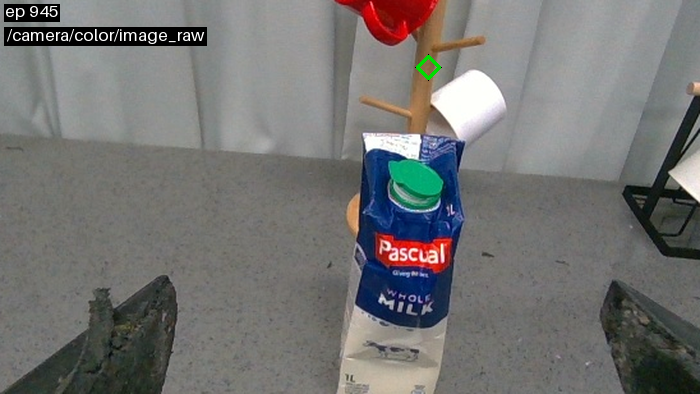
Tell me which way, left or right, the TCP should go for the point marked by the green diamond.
Right
